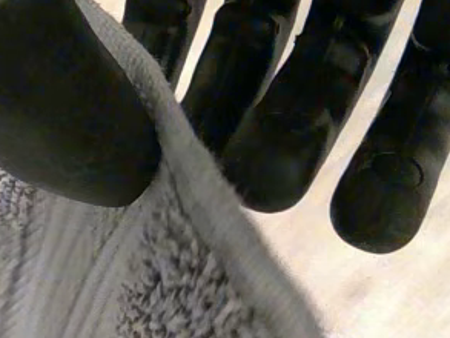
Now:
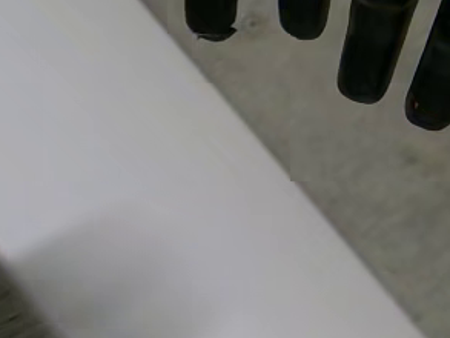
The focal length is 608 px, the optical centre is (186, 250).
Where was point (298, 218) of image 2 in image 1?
out of view
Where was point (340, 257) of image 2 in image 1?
out of view
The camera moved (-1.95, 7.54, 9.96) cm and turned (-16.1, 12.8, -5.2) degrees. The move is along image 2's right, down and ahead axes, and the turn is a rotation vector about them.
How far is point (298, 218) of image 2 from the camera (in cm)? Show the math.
Same point in image 1: out of view, so can't triangulate
Depth ≈ 58.4 cm
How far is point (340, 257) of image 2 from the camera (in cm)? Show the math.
Same point in image 1: out of view, so can't triangulate
Depth ≈ 59.9 cm
